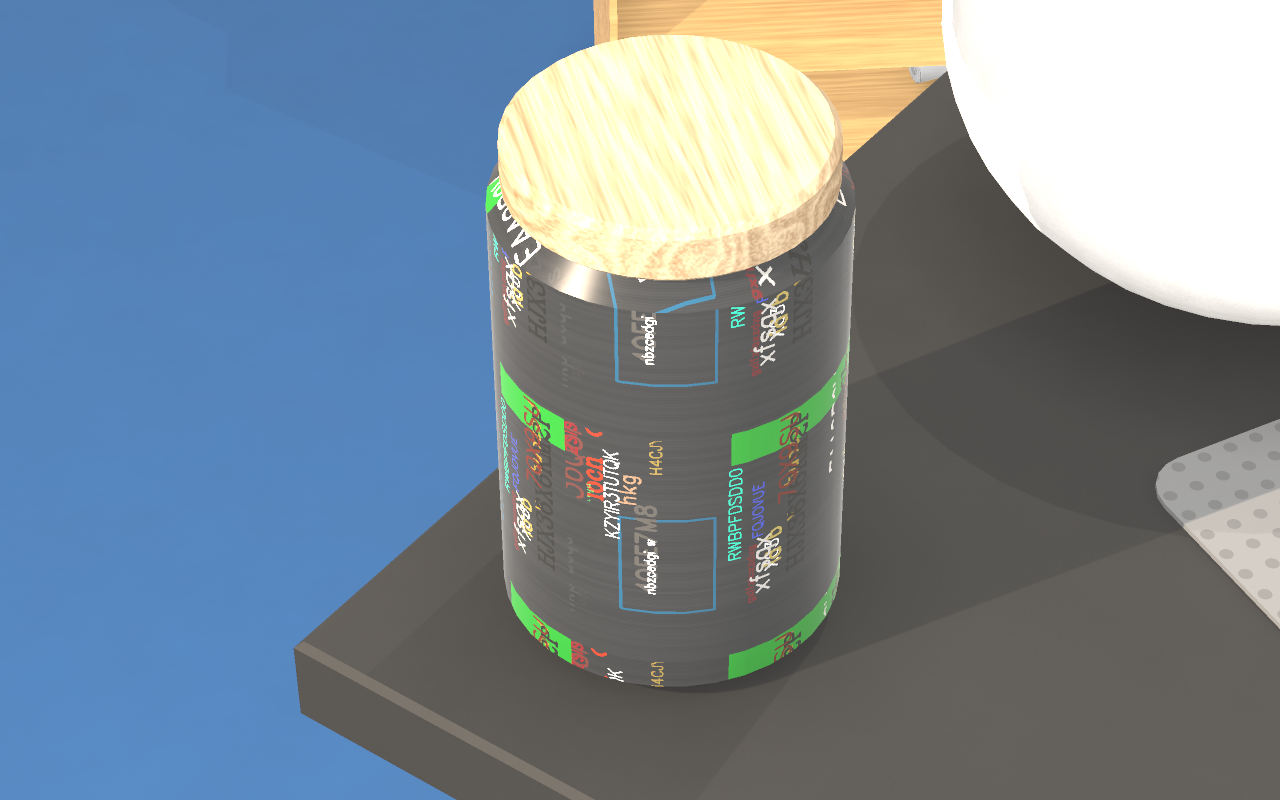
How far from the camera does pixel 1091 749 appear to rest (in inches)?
31.84

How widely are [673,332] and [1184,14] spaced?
0.33 m

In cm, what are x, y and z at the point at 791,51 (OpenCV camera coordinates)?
(10.3, -23.7, 220.2)

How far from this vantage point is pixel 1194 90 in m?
1.01

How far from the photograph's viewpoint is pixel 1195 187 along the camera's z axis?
977mm

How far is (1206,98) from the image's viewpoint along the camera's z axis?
100.6 centimetres

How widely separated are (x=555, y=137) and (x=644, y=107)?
2.4 cm

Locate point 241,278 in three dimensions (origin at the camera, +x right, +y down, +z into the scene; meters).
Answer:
(-0.279, -0.085, 2.265)

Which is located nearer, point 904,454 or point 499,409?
point 499,409

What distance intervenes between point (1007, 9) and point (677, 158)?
0.26 metres

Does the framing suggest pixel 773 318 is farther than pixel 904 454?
No

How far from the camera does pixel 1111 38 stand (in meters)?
1.00

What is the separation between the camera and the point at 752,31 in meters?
2.22

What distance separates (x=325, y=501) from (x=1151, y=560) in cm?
127.6

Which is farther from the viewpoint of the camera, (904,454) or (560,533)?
(904,454)

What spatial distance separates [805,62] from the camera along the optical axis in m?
2.19

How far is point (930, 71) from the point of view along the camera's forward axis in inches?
95.12

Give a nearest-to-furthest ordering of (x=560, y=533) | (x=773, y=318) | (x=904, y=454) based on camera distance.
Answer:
(x=773, y=318)
(x=560, y=533)
(x=904, y=454)

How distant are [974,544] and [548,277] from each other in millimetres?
175

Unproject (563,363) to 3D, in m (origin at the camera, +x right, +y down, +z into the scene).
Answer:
(-0.018, -0.009, 0.759)

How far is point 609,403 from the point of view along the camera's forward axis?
760 millimetres

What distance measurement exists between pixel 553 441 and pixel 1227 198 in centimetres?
28.6

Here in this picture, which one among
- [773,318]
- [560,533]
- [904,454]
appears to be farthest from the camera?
[904,454]
